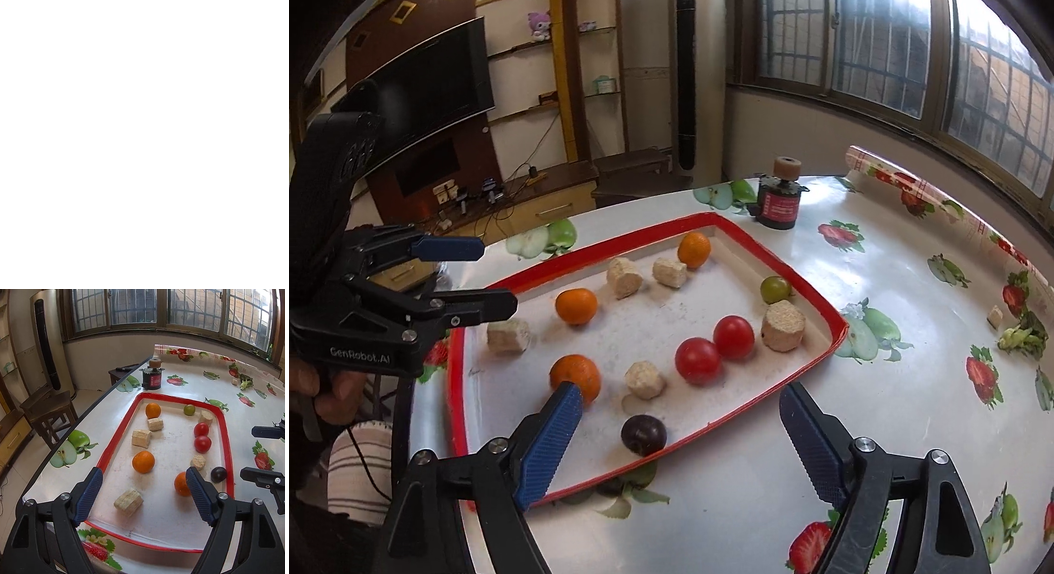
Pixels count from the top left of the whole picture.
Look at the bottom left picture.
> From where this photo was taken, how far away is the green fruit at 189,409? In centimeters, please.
I'd estimate 29.5 centimeters.
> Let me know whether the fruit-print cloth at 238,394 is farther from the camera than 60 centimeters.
No.
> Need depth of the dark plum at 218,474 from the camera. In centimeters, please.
Depth: 18.0 centimeters.
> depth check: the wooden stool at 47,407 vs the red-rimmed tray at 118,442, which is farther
That's the wooden stool.
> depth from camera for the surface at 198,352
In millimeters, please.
477 millimeters or so.
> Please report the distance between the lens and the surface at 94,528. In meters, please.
Approximately 0.145 meters.
